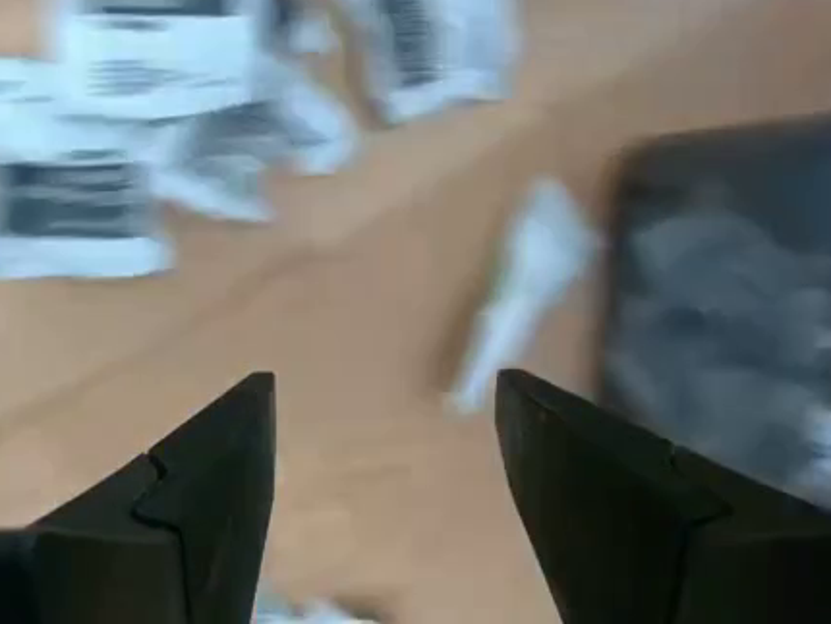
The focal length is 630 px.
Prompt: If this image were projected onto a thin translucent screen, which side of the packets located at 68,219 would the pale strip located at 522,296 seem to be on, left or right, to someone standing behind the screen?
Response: left

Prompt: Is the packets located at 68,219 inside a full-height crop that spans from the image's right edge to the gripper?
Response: no

